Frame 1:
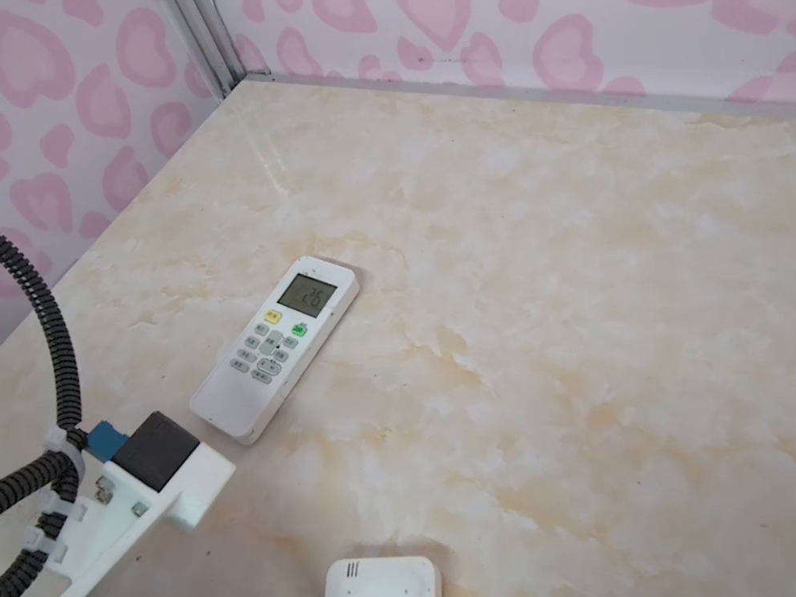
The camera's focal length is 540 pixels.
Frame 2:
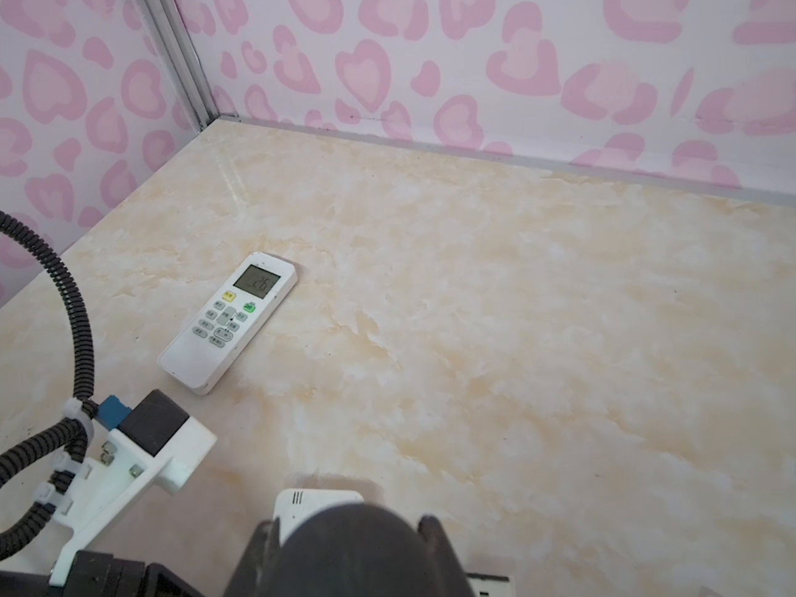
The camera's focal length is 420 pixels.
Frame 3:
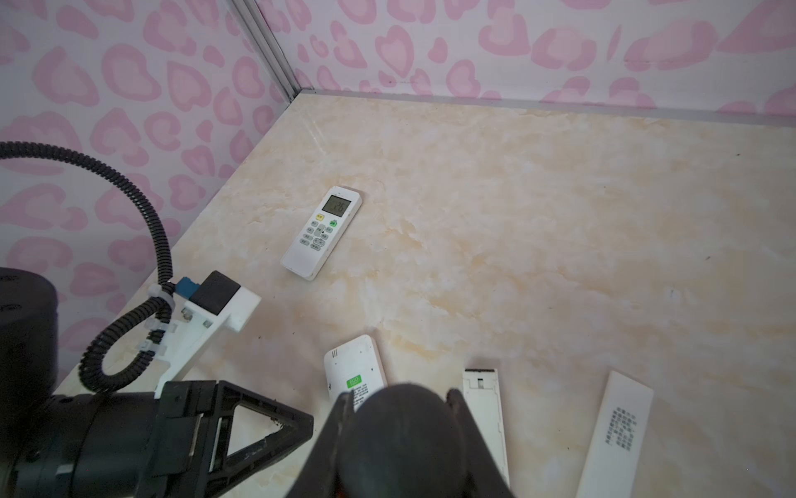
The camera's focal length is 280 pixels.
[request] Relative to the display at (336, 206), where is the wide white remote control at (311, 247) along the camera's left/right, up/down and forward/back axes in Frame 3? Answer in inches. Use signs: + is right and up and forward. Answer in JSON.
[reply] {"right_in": -1, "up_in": -2, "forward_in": -1}
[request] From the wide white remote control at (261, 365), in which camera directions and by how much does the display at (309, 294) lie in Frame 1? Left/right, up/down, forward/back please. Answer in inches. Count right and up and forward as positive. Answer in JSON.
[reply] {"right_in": 1, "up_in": 2, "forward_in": 1}
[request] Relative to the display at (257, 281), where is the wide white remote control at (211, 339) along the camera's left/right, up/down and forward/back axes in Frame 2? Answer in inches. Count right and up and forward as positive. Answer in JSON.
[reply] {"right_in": -1, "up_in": -2, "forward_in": -1}
